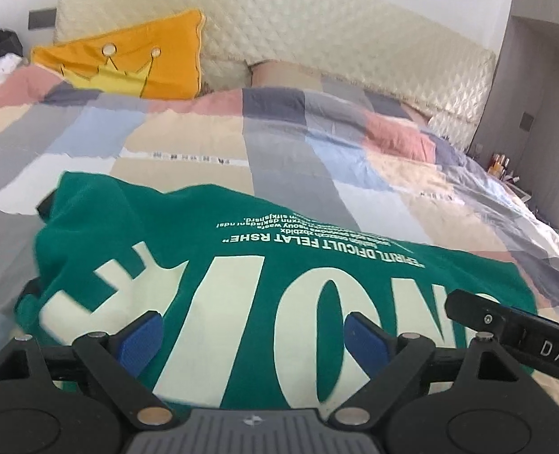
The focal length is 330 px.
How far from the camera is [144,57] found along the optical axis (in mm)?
904

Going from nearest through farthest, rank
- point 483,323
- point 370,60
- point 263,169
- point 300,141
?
point 483,323 < point 263,169 < point 300,141 < point 370,60

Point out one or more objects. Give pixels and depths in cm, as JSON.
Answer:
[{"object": "green garment", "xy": [255, 262], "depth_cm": 25.1}, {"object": "patchwork quilt", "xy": [300, 137], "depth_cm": 82.1}, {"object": "orange crown pillow", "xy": [130, 66], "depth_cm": 88.8}, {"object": "quilted headboard", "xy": [322, 35], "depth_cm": 108.4}]

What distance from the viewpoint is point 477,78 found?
121.1 cm

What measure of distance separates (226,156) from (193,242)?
41.1 centimetres

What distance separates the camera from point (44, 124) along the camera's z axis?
1.964 ft

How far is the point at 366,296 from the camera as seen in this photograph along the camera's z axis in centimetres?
24.5

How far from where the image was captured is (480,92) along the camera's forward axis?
1244 millimetres

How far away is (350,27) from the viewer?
3.539 feet

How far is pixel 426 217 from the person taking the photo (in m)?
0.646

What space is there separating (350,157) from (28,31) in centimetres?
143.4

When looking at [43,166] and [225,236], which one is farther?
[43,166]

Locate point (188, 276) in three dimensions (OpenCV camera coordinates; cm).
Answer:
(-6.4, 3.5, 23.4)

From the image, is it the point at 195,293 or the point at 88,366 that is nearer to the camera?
the point at 88,366

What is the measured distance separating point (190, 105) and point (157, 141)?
242 mm

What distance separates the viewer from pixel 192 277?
0.233m

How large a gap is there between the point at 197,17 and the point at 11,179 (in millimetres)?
843

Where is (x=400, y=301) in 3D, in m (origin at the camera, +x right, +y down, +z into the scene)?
(0.094, 0.057, 0.248)
